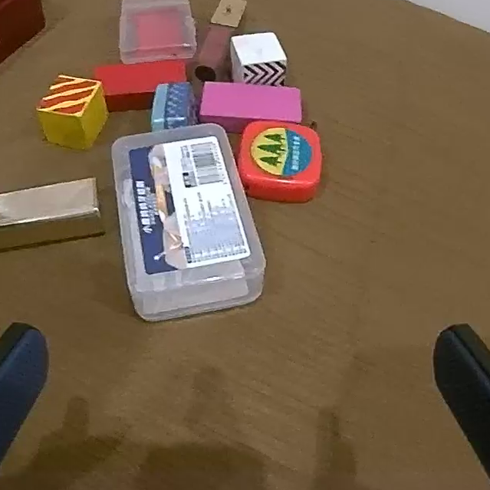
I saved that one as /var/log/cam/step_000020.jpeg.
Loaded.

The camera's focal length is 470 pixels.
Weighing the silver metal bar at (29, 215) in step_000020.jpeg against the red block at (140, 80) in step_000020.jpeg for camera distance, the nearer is the silver metal bar.
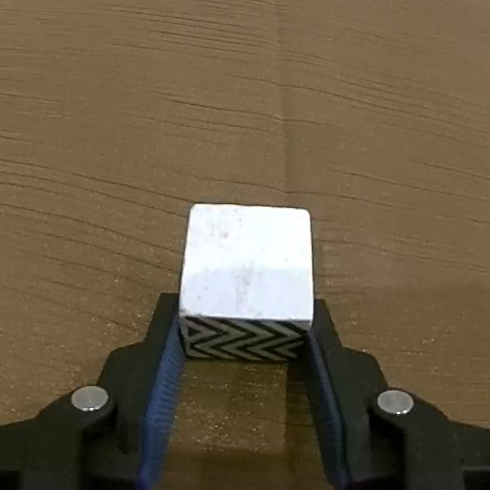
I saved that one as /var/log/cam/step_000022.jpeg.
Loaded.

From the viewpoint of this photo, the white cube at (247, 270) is eleven centimetres away.
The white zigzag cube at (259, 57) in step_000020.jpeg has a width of three centimetres.
